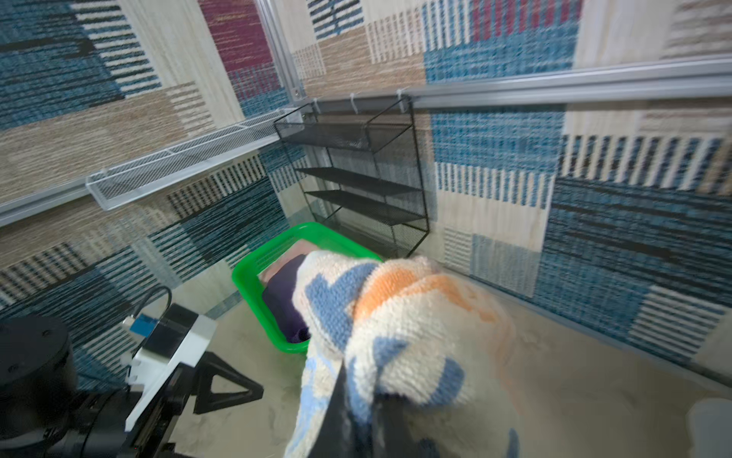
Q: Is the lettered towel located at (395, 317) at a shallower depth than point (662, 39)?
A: yes
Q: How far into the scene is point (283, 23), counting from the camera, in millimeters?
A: 640 millimeters
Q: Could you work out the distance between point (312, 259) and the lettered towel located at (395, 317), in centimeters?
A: 5.3 centimeters
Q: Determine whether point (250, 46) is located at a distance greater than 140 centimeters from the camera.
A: no
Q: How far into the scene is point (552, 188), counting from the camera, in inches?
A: 16.2 inches
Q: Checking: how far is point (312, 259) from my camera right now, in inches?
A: 4.7 inches
